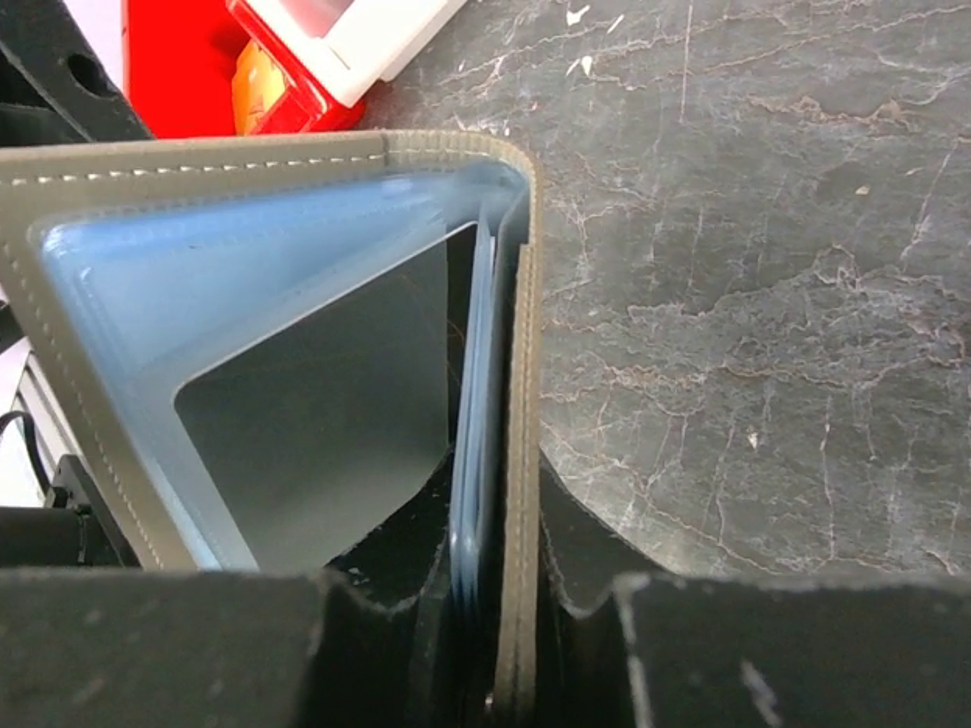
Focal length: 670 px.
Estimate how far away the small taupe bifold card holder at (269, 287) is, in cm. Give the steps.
Actual size ≈ 6.6 cm
Opposite edges: (67, 419), (536, 419)
Size in pixels = 536 - 67 = 469 px
Distance from the camera = focal length · actual size / size in pixels = 670 · 6.6 / 469 = 9.4 cm
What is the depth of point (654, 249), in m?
0.226
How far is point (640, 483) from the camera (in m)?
0.214
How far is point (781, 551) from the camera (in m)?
0.183
